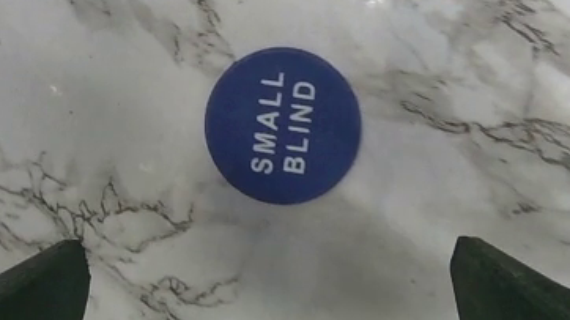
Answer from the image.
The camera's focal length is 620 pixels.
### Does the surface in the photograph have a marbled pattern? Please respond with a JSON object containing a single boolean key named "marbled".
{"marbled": true}

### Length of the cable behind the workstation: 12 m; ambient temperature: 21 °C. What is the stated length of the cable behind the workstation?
The stated length of the cable is 12 m.

### If the gripper moves 10cm in the direction it points, is it still short of the blue round disc at column 281, row 125, or not?
No

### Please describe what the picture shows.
The picture shows a round blue disc bearing the white words "SMALL BLIND" on a pale marble-patterned surface, with two dark gripper fingers at the lower corners.

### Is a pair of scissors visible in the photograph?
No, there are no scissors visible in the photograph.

